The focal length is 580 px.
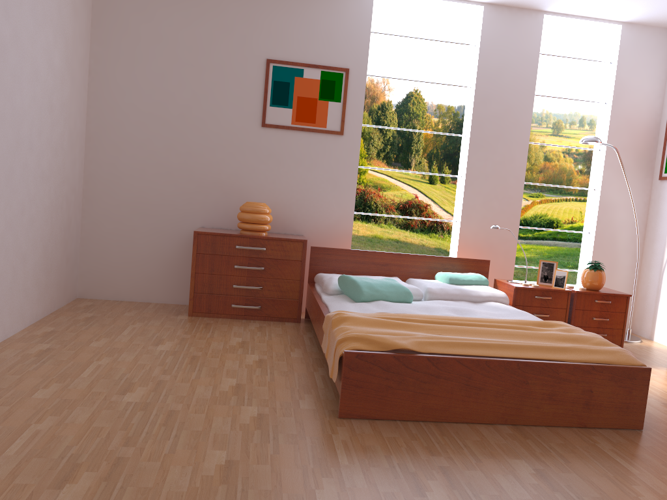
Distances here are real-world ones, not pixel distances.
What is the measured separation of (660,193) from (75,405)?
466cm

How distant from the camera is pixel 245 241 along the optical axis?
4.16m

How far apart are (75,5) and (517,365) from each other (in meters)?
3.62

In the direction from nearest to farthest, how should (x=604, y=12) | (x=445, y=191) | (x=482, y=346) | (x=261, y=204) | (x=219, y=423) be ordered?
(x=219, y=423), (x=482, y=346), (x=261, y=204), (x=604, y=12), (x=445, y=191)

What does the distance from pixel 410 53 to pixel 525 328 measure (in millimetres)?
4472

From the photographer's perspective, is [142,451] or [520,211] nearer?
[142,451]

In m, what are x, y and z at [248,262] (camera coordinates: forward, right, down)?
(4.18, -0.62, 0.09)

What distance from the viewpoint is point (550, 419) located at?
2606 mm

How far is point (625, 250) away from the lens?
4.97 metres

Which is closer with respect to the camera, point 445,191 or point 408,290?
point 408,290

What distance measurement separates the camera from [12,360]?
2.86m

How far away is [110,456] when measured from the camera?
1.97m

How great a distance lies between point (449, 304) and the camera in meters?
3.81

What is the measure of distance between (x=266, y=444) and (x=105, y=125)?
10.2 ft

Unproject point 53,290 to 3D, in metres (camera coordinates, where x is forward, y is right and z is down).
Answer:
(3.90, -1.89, 0.27)

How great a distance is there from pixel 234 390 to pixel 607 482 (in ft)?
5.22

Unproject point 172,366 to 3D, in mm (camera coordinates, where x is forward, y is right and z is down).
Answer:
(2984, -833, 604)

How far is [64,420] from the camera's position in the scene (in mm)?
2220

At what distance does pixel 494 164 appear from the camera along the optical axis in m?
4.75

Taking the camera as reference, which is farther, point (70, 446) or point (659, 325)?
point (659, 325)

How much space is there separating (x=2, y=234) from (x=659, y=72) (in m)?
5.03

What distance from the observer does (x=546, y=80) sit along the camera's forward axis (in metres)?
6.63

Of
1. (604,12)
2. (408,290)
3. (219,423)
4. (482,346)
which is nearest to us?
(219,423)
